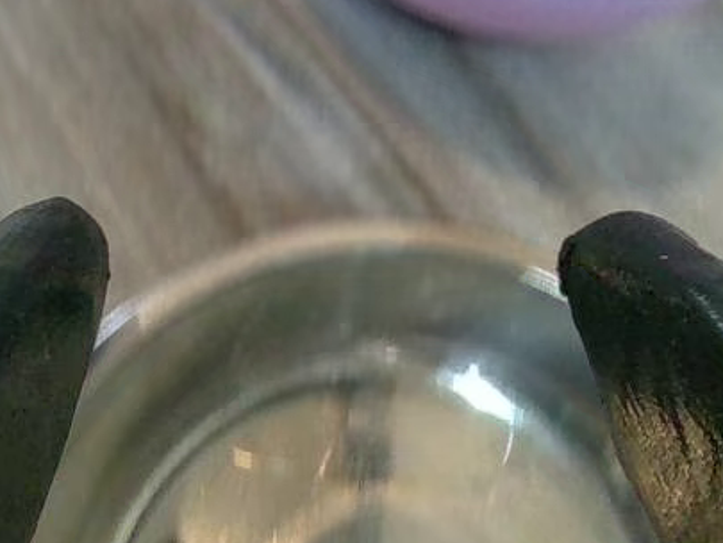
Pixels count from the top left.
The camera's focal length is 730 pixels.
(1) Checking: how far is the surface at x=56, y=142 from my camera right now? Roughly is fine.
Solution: approx. 14 centimetres
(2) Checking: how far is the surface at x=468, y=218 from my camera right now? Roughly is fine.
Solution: approx. 17 centimetres
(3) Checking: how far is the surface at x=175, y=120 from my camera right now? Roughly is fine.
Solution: approx. 16 centimetres
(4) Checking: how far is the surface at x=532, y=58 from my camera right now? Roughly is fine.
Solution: approx. 20 centimetres
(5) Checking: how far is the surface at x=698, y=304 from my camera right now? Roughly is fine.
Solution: approx. 8 centimetres
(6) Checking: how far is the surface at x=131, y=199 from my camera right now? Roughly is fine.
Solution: approx. 14 centimetres
